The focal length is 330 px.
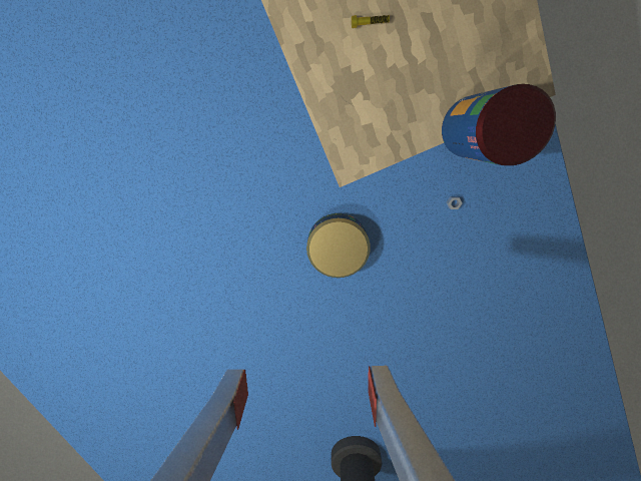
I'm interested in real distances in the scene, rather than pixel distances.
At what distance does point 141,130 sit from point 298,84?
21.3 centimetres

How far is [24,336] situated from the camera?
53.2 centimetres

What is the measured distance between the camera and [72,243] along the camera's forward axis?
0.478m

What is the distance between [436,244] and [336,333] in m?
0.205

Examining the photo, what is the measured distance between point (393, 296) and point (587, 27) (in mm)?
1122

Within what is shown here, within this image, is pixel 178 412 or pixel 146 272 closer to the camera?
pixel 146 272

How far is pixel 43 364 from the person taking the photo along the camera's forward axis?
0.549m

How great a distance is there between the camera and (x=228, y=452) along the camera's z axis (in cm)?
60.3

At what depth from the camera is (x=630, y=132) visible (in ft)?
3.542

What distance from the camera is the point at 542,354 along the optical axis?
51.8 centimetres

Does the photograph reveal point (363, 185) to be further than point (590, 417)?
No

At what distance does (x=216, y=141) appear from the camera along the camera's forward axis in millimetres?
427

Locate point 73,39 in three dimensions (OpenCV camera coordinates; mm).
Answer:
(-297, -241, 393)

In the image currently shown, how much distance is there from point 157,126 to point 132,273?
0.219m

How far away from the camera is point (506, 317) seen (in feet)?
1.637

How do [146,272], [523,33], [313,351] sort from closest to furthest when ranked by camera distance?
[523,33], [146,272], [313,351]

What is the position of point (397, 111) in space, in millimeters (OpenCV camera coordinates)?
(96, -161, 409)
